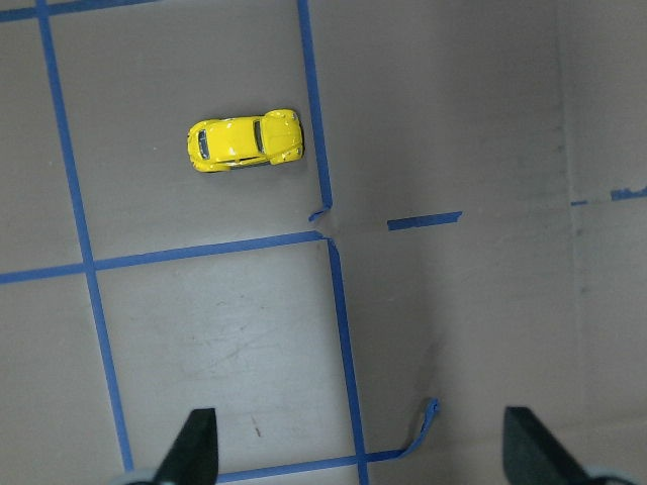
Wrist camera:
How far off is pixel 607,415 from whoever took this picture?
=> 49.1 cm
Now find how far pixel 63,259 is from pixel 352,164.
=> 30.2 cm
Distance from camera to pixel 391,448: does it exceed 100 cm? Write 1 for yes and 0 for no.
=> 0
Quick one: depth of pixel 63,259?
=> 46.4 cm
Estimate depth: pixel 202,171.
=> 44.2 cm
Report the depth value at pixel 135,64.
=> 44.5 cm
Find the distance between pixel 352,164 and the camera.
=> 45.9 cm
